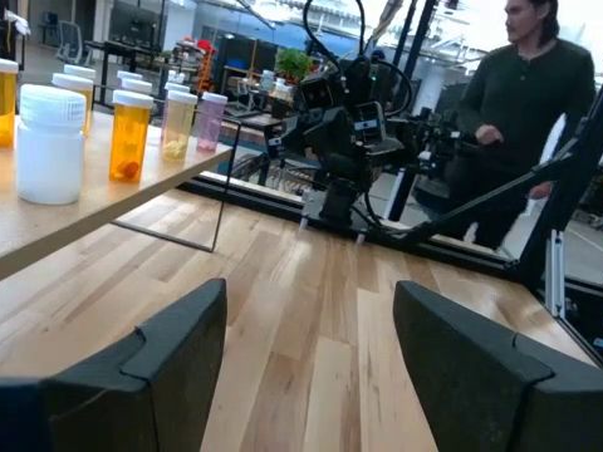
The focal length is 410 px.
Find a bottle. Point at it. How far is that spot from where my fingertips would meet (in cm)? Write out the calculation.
Where the fingertips would meet: pixel (319, 300), depth ≈ 11.0 cm
Bottle: pixel (50, 106), depth ≈ 20.8 cm
Ahead = object depth - fingertip depth = 20.8 - 11.0 = 9.8 cm
Right of the fingertips ≈ -12.9 cm
Down from the fingertips ≈ -8.3 cm
Total distance = √(ahead² + right² + down²) = √(9.8² + (-12.9)² + (-8.3)²) = 18.2 cm
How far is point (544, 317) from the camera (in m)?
0.619
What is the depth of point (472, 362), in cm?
7.2
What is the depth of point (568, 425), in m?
0.052
